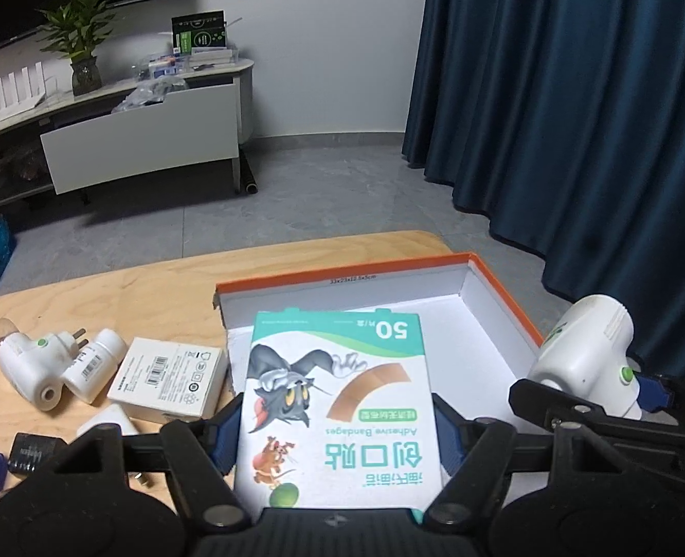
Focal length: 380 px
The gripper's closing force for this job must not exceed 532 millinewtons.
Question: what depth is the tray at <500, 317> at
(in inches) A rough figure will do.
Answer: 12 inches, roughly.

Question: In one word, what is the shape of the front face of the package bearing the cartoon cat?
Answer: Rectangular

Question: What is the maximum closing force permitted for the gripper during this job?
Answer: The maximum permitted closing force is 532 millinewtons.

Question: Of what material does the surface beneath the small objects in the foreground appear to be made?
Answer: The surface appears to be made of light-coloured wood.

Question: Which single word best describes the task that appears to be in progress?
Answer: Packing

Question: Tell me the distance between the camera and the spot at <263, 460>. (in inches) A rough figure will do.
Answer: I'd say 4 inches.

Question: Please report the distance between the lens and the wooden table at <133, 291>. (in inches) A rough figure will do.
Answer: I'd say 13 inches.

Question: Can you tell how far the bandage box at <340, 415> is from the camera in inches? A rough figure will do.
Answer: Close to 4 inches.

